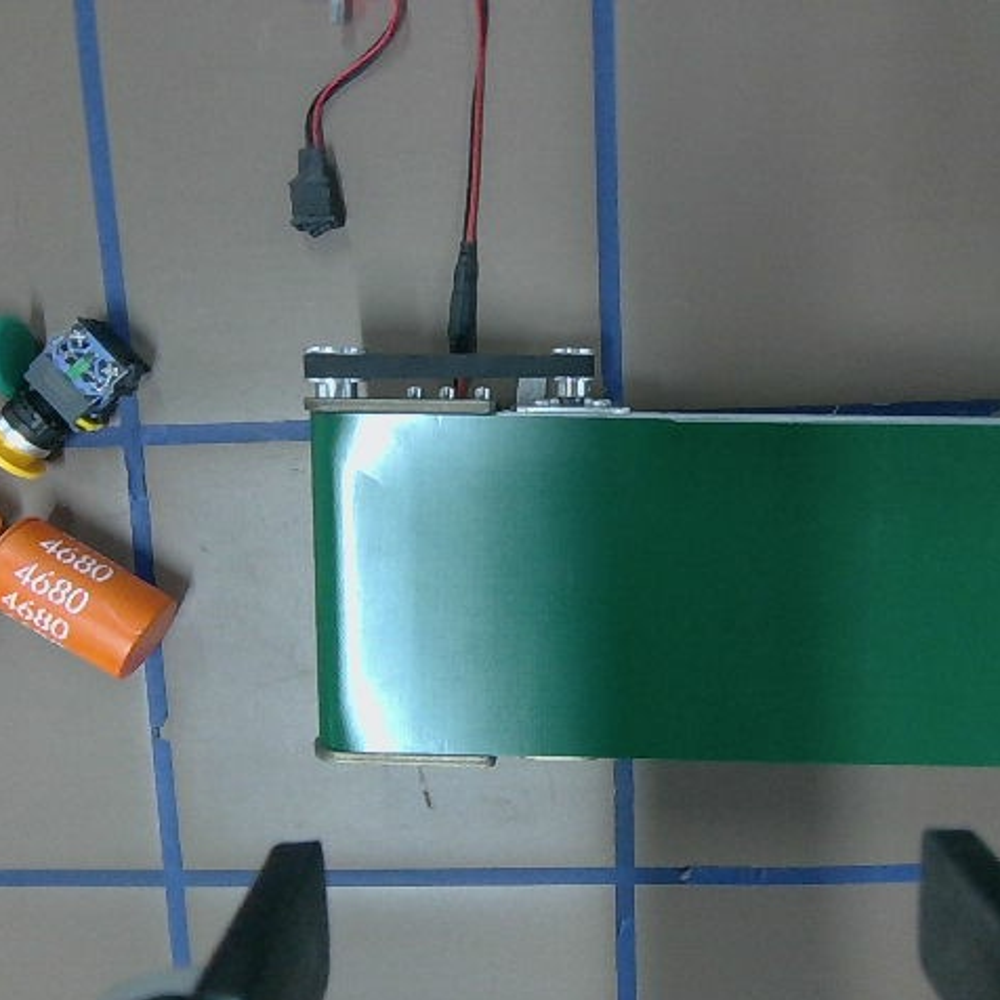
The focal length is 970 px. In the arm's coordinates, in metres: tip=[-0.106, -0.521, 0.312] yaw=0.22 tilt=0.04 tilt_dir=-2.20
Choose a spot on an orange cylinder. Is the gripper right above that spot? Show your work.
Orange cylinder: at (40, 576)
Going straight down, the gripper lands at: (591, 561)
Gap right in the picture ≈ -0.258 m
Gap up in the picture ≈ -0.011 m
Picture right, in the arm's axes = (cos(yaw), sin(yaw)) = (cos(0.22), sin(0.22)) = (0.976, 0.218)
Picture up, in the arm's axes = (-sin(yaw), cos(yaw)) = (-0.218, 0.976)
Move = gap right × picture right + gap up × picture up = -0.258 × (0.976, 0.218) + (-0.011) × (-0.218, 0.976) = (-0.249, -0.067) m
Goal = tip + move = (-0.106, -0.521) + (-0.249, -0.067) = (-0.355, -0.588) m
Length of the move = √((-0.249)² + (-0.067)²) = 0.258 m
Lined up (within 0.02 m)? 0.258 ≥ 0.02, so no
